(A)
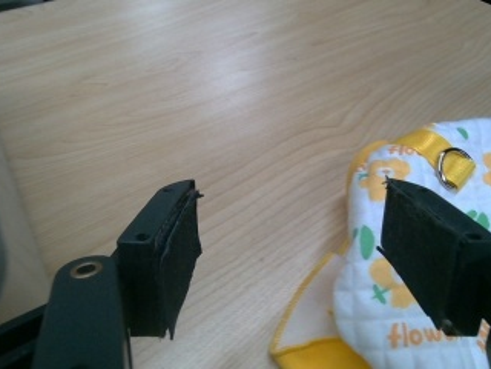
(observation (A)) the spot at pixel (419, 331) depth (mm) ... 132
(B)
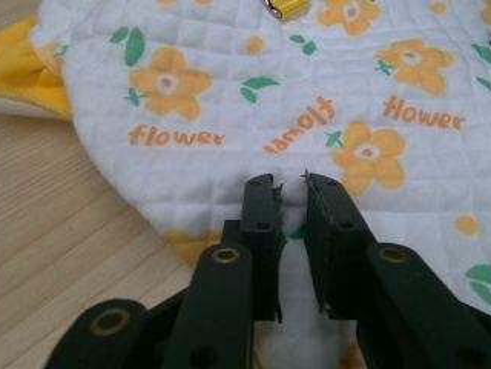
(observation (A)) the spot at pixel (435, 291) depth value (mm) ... 75
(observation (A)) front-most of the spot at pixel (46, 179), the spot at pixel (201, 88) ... spot at pixel (46, 179)
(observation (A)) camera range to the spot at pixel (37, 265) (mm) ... 180
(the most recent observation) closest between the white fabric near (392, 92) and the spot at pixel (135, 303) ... spot at pixel (135, 303)
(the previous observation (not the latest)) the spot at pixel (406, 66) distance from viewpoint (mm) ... 334
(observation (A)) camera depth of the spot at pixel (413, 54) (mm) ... 350
